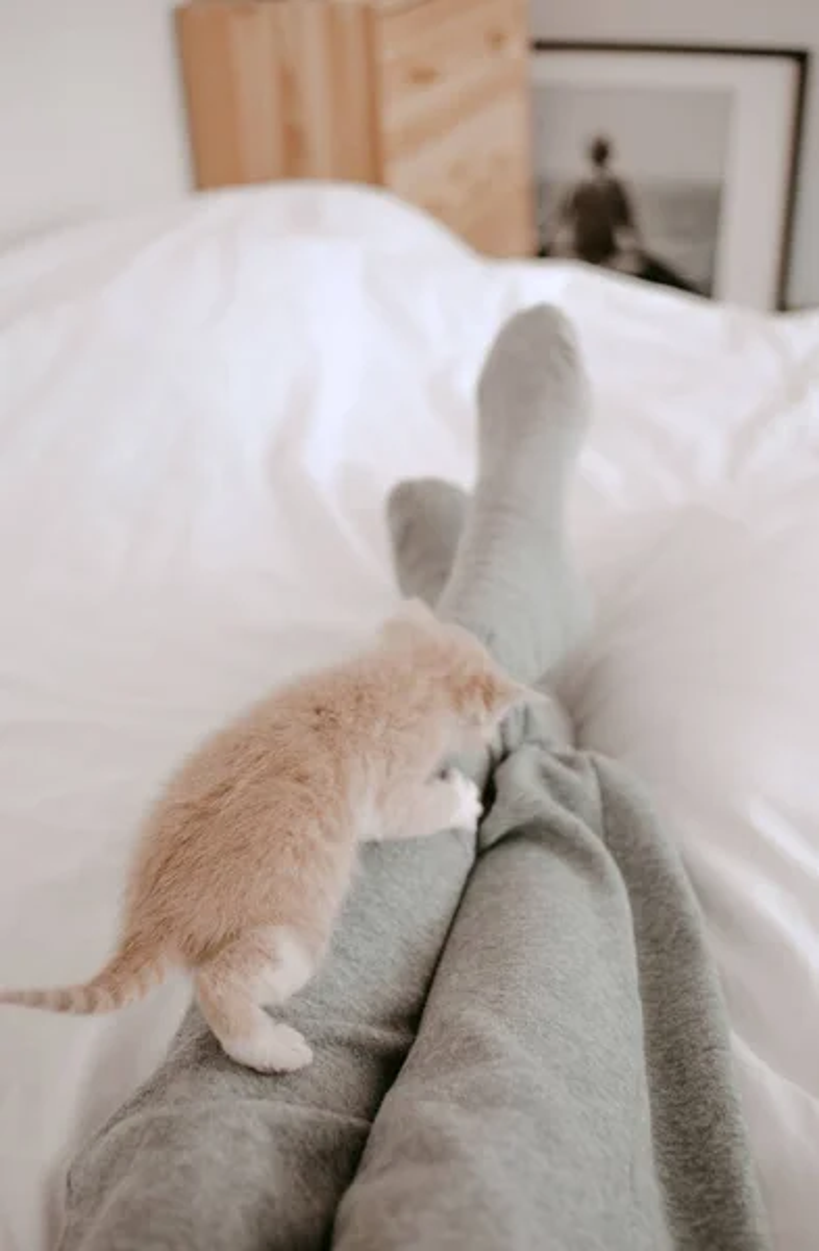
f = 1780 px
Input: The black picture frame is how far from the camera, in feet? Format: JSON
Output: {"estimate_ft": 10.2}
Input: checking depth order, pixel (163, 420) or pixel (53, 866) nearer the camera? Format: JSON
Output: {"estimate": "pixel (53, 866)"}
Input: I need to know: is pixel (419, 728) over 10 ft from the camera? Format: JSON
Output: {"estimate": false}
Input: please estimate depth for pixel (309, 933)
(in feet) Format: JSON
Output: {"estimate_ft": 4.1}
Input: I need the actual distance from the black picture frame seen at (726, 53) to pixel (309, 933), not the on-screen one. (in feet) Format: JSON
Output: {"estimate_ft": 7.6}
Input: I'm wondering how far pixel (163, 420) is from pixel (419, 728). (in feet) Format: JSON
Output: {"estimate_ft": 2.4}
